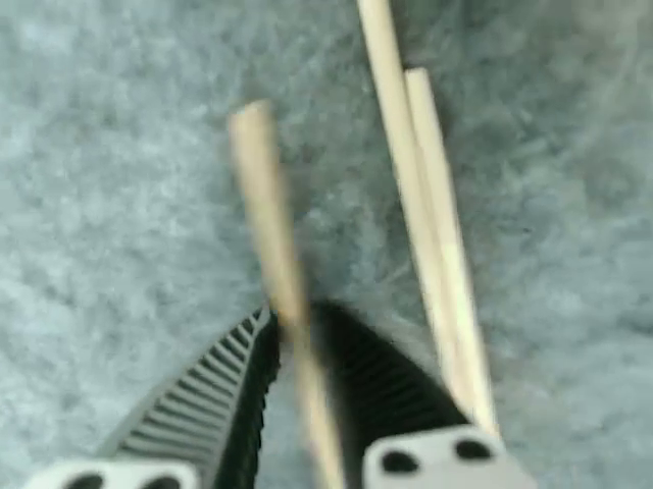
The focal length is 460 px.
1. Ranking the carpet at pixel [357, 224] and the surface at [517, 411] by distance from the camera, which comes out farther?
the surface at [517, 411]
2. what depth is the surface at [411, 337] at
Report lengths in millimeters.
About 119 mm from the camera.
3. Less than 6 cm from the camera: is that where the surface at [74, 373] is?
Nope
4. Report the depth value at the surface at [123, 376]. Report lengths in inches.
5.3 in from the camera.
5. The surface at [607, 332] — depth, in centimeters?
11.1 cm from the camera.
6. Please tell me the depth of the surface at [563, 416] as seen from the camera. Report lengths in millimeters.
126 mm.
